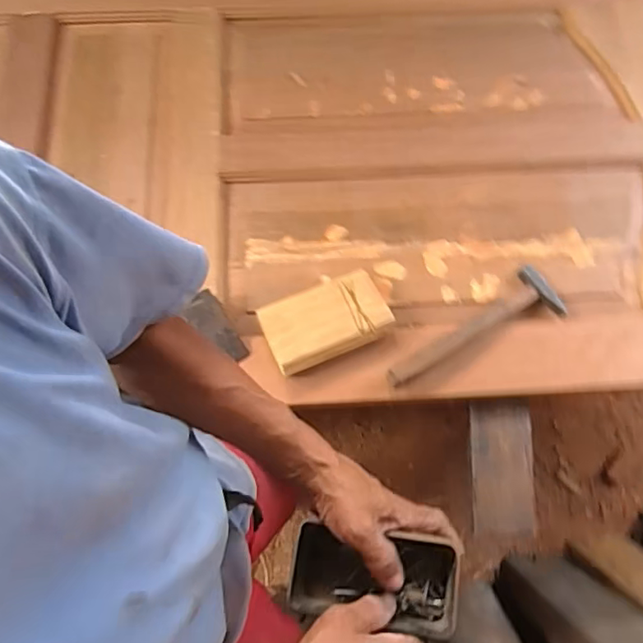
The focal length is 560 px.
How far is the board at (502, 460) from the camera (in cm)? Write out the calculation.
Edge pixels: (499, 400), (504, 535)
Physical size ≈ 18.8 cm
Size in pixels = √((504 - 499)² + (535 - 400)²) = 135 px
Distance from the camera = focal length · physical size / size in pixels = 560 · 18.8 / 135 = 78.0 cm
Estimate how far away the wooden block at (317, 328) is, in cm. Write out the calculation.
Edge pixels: (268, 345), (382, 295)
Physical size ≈ 17.3 cm
Size in pixels = √((382 - 268)² + (345 - 295)²) = 124 px
Distance from the camera = focal length · physical size / size in pixels = 560 · 17.3 / 124 = 78.1 cm
